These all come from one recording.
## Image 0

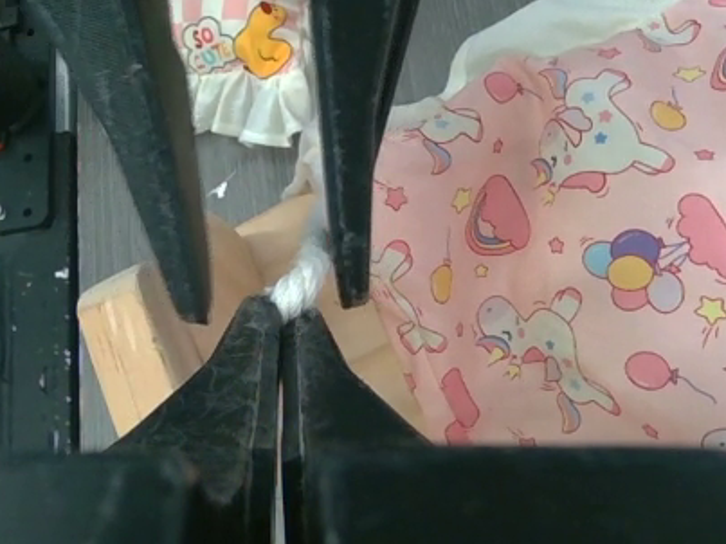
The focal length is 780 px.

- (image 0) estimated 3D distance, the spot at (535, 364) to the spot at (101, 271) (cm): 29.4
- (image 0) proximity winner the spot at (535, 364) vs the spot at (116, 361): spot at (116, 361)
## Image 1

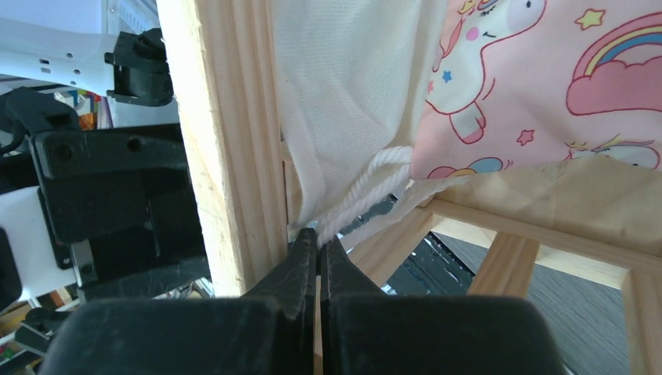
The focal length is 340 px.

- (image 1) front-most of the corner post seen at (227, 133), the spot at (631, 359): corner post seen at (227, 133)
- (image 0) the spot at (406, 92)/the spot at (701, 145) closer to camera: spot at (701, 145)
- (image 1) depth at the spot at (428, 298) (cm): 3.4
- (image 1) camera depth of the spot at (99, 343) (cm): 3.1
